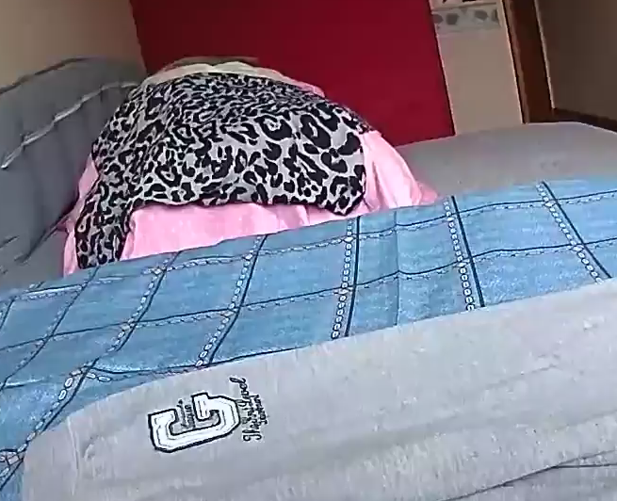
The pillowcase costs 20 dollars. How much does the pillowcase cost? The pillowcase costs 20 dollars.
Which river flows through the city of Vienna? The Danube
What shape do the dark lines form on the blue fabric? Rectangles in a grid
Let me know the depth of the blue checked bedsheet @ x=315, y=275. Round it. approx. 66 cm
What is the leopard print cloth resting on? The leopard print cloth is lying on top of something pink.
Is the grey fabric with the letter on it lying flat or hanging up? It is lying flat across the blue checked fabric.
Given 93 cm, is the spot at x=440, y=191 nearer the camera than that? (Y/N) N
